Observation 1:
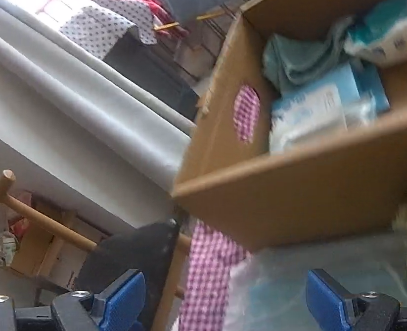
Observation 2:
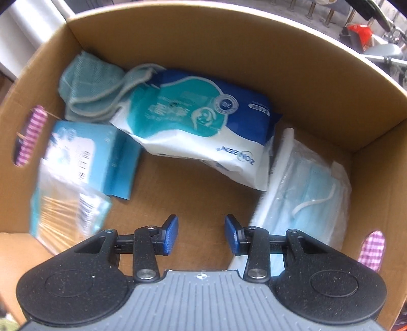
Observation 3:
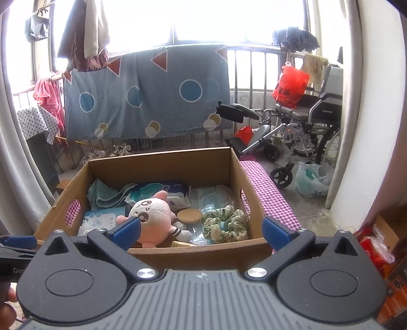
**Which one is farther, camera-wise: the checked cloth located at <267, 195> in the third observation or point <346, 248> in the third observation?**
The checked cloth located at <267, 195> in the third observation

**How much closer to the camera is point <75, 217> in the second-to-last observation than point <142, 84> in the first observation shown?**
137.7 cm

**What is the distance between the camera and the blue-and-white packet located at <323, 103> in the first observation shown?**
Around 34.4 cm

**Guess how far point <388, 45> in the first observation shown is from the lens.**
Around 30.1 cm

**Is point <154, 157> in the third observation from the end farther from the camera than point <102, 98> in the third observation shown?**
Nope

